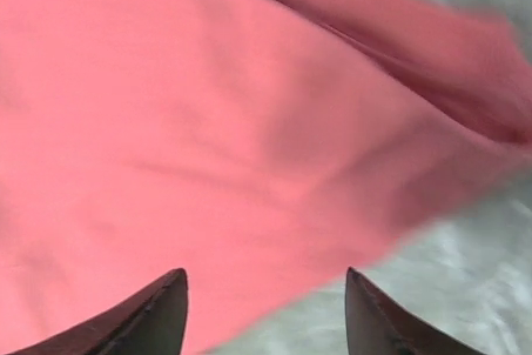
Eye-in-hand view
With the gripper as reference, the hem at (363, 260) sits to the right.
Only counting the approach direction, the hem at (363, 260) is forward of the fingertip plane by 3.1 cm.
